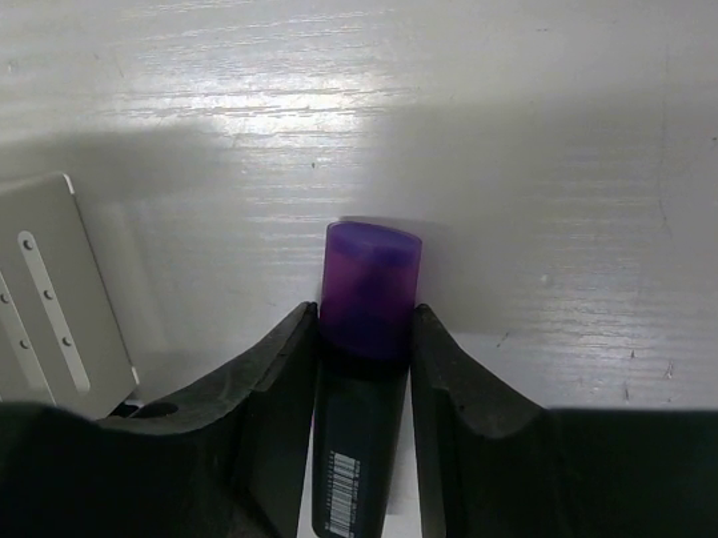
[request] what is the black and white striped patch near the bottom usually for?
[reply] scanning to identify a product
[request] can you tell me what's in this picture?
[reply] two dark gripper fingers are around a dark item with a purple end and a barcode, over a shiny white surface with part of a pale slotted object at the left.
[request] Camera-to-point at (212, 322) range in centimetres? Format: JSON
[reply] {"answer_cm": 16.6}
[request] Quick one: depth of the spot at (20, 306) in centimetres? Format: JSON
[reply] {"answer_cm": 14.0}
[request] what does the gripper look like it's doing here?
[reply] it seems to be grasping or about to grasp a dark stick-shaped item with a purple end.
